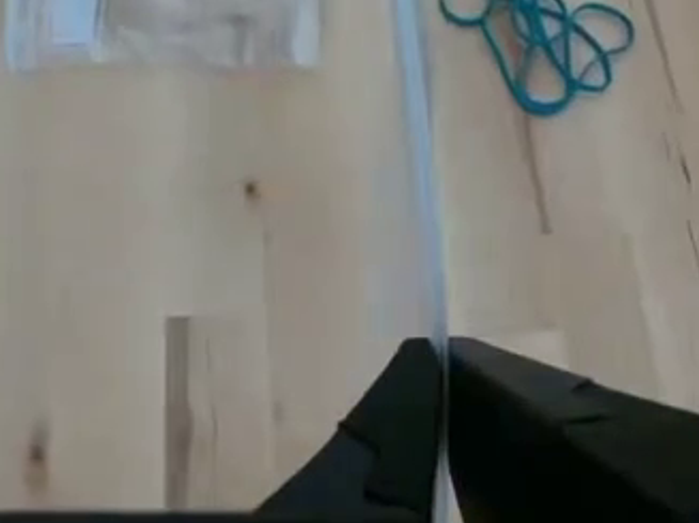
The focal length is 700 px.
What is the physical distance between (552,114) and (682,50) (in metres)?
0.090

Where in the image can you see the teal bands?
(533, 1)

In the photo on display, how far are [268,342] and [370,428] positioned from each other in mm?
232

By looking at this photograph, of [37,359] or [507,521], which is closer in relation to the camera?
[507,521]

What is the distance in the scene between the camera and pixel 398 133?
0.338 meters

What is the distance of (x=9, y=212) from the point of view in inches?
12.24

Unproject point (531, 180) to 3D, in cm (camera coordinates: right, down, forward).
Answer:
(8.9, -4.0, 33.6)

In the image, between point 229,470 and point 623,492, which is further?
point 229,470

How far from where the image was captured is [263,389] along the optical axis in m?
0.296

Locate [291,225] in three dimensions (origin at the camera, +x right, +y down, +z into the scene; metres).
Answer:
(-0.026, -0.017, 0.320)

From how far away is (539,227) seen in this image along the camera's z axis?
12.95 inches

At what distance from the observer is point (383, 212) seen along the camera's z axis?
12.80 inches

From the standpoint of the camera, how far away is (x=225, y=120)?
333 mm

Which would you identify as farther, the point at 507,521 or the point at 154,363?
the point at 154,363

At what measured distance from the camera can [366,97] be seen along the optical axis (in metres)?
0.343

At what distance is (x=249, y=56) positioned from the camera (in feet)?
1.131

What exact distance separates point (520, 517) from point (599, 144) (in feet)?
1.019

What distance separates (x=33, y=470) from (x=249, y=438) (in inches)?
3.36
